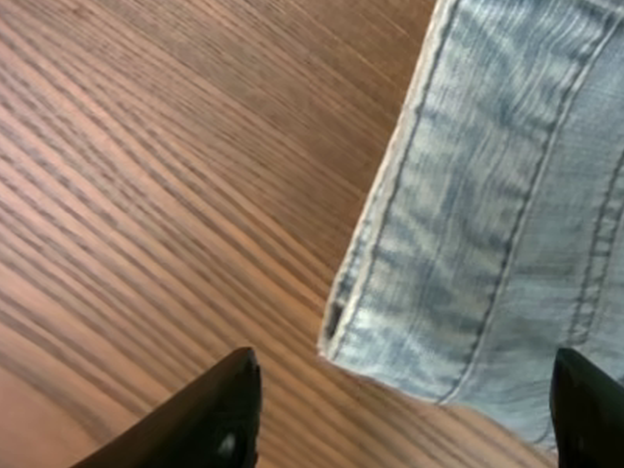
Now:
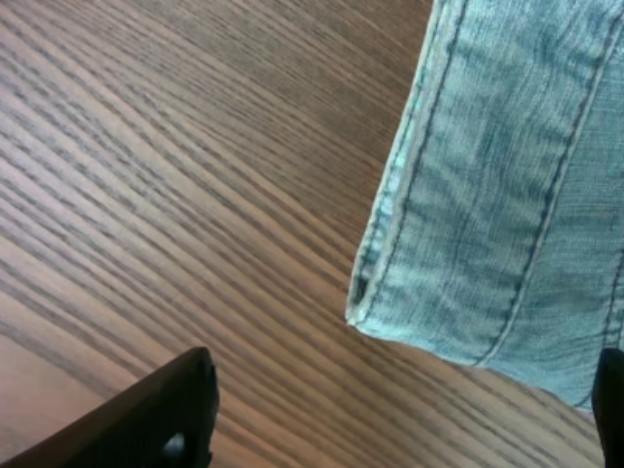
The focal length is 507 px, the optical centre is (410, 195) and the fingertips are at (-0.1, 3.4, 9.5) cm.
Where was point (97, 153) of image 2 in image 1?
[81, 167]
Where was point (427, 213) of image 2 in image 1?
[395, 260]
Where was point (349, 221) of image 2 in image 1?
[329, 247]
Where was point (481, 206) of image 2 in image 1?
[445, 254]
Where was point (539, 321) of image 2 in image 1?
[499, 364]
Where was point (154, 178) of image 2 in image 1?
[138, 194]
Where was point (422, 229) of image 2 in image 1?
[390, 274]
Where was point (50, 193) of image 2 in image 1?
[30, 204]
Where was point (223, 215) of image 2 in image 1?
[204, 235]
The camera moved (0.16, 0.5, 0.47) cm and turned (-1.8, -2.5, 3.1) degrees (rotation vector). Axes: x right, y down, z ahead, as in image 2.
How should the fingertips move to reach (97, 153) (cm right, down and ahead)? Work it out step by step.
Same point in image 1: (81, 167)
Lens distortion: small
Corrected for the turn = (81, 167) rotated by (1.8, 2.5, -3.1) degrees = (110, 169)
Shift in y = 169 - 153 = 16 px
Pixels from centre = 169 - 195 = -26 px
Depth = (focal length * move down - pixels from centre * move ahead) / shift = (507 * 0.5 - (-26) * 0.47) / 16 = (253.5 - (-12.22)) / 16 = 265.72 / 16 = 16.6 cm
Right of the camera: about -10.4 cm
Down from the camera: about -1.4 cm
From the fingertips = (right, down, depth) - fingertips = (-10.4, -1.4, 16.6) - (-0.1, 3.4, 9.5) = (-10.3, -4.8, 7.1) cm
Is that point where the fingertips would close? no
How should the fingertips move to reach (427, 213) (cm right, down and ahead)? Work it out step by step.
Same point in image 1: (395, 260)
Lens distortion: too large to triangulate
Depth by eye: about 17.4 cm
Right of the camera = (x - centre x) * depth / focal length = (427 - 410) * 17.4 / 507 = 0.6 cm
Down from the camera = (y - centre y) * depth / focal length = (213 - 195) * 17.4 / 507 = 0.6 cm
From the fingertips = (right, down, depth) - fingertips = (0.6, 0.6, 17.4) - (-0.1, 3.4, 9.5) = (0.7, -2.8, 7.9) cm
Is that point where the fingertips would close? no
